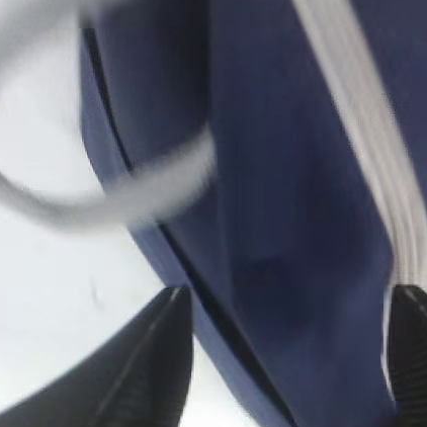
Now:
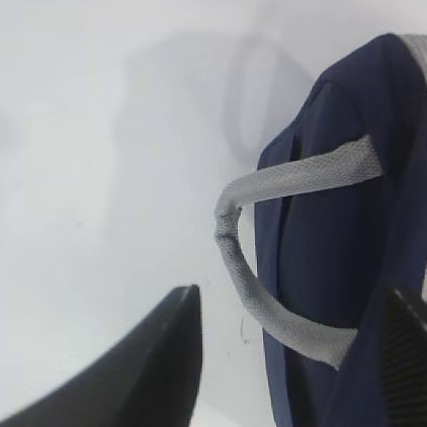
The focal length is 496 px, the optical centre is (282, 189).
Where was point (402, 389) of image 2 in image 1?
on the gripper
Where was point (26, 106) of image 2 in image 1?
out of view
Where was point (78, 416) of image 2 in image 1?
on the gripper
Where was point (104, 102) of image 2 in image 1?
out of view
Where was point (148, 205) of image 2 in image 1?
out of view
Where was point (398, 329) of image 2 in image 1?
on the gripper
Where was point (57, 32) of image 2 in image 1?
out of view
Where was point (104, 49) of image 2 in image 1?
out of view
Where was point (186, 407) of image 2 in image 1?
on the gripper
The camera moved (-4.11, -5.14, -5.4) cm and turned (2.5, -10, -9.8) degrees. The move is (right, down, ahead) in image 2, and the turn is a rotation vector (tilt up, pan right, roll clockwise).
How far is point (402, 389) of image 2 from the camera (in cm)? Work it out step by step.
Same point in image 1: it moves with the camera, so can't triangulate
Depth ≈ 10.2 cm
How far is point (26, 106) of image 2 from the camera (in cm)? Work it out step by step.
Same point in image 1: out of view, so can't triangulate
Depth ≈ 41.3 cm
